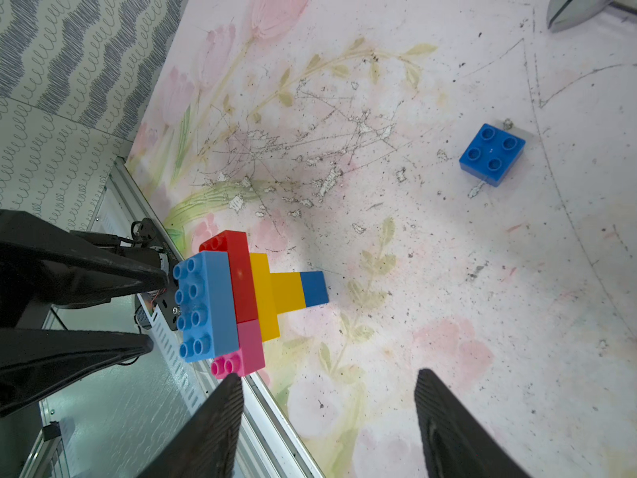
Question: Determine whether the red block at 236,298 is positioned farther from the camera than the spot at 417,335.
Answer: No.

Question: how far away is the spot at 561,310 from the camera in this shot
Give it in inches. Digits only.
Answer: 7.2

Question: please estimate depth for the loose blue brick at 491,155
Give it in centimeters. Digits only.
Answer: 19.5

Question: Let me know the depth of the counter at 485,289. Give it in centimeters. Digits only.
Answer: 20.7

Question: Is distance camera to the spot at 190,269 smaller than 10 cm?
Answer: No.

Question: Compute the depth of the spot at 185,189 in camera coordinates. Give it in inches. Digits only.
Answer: 17.3

